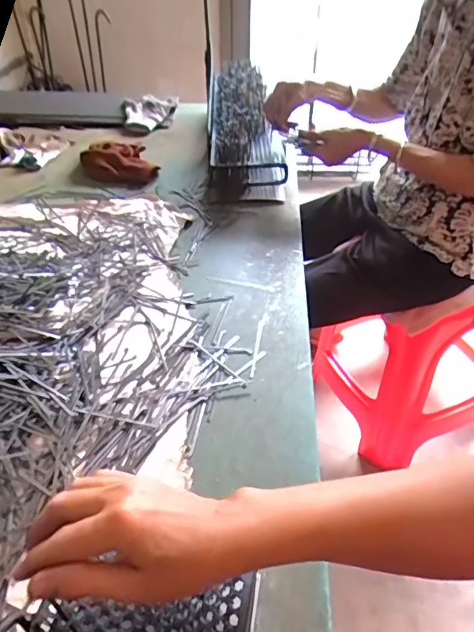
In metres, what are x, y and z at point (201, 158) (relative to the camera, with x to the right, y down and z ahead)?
(-0.089, -0.396, 1.239)

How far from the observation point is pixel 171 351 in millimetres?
663

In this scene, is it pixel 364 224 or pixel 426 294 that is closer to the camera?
pixel 426 294

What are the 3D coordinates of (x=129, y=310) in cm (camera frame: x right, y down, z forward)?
(-15.9, -0.8, 72.9)

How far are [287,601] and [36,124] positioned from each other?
1333 mm

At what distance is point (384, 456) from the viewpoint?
4.068ft

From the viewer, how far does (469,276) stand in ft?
3.07

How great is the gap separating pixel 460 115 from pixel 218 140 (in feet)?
1.44

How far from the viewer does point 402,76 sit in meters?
1.07

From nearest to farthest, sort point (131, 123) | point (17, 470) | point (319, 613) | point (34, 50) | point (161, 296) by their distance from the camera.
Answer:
point (319, 613) < point (17, 470) < point (161, 296) < point (131, 123) < point (34, 50)

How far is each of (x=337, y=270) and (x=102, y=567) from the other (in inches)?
30.84

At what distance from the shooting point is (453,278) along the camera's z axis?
935 mm

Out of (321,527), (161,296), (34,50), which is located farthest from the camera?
(34,50)

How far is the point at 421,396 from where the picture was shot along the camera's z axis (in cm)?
116.6

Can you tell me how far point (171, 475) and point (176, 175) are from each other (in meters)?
0.77

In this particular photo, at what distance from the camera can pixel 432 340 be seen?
107.8 centimetres

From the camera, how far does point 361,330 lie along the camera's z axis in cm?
148.8

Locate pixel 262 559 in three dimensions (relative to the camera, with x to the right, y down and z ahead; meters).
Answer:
(0.016, 0.152, 0.306)

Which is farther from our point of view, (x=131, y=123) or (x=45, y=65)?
(x=45, y=65)

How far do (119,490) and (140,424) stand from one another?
0.864ft

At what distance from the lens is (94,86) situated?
186.7cm

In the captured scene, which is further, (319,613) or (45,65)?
(45,65)

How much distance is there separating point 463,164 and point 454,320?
339mm
